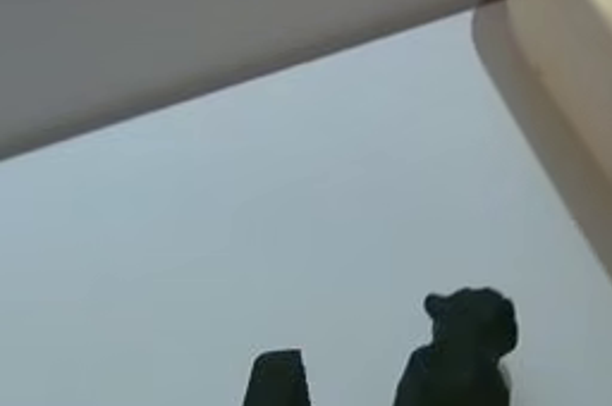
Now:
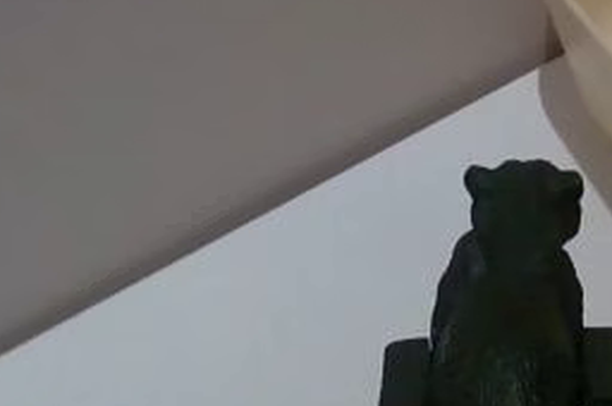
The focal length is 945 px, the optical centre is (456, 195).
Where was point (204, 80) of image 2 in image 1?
out of view
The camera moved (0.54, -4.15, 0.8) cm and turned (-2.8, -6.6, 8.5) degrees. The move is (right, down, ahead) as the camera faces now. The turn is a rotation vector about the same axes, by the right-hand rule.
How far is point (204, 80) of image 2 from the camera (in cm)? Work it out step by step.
Same point in image 1: out of view, so can't triangulate
Depth by eye: about 26.5 cm
